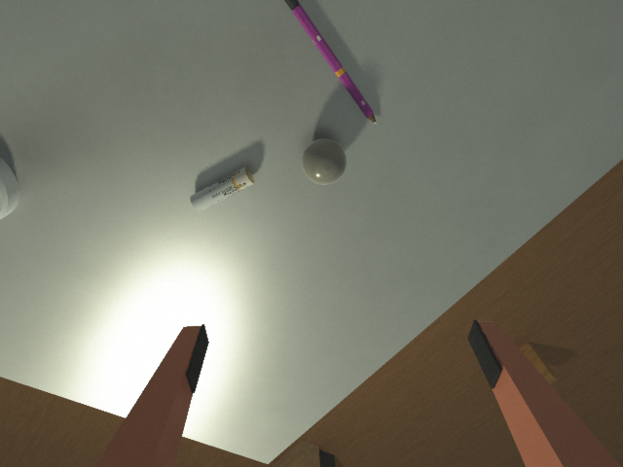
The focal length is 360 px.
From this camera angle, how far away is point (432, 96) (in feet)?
1.112

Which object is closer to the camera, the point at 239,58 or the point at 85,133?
the point at 239,58

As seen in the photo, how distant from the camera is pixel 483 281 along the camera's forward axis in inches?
64.94

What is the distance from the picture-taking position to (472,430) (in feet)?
7.377

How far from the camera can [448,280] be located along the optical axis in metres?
0.451

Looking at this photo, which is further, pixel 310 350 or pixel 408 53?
pixel 310 350

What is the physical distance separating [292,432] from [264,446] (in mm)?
60

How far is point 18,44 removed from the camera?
0.982ft

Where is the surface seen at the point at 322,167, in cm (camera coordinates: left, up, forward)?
(-1.0, 5.9, 32.3)

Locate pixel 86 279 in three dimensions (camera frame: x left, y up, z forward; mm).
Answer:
(262, -54, 420)

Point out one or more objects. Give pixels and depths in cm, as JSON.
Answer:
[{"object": "pencil", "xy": [330, 57], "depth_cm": 31.0}, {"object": "battery", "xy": [222, 189], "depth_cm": 35.4}, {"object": "ball", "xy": [323, 161], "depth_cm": 32.2}]

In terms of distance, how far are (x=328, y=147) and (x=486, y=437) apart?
8.668ft

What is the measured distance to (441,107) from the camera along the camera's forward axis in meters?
0.344

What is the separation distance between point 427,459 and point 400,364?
3.257ft

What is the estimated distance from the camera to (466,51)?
0.321 metres

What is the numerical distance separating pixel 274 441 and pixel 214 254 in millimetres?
379

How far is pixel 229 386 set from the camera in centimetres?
52.9

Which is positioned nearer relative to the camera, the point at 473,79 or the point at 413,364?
the point at 473,79
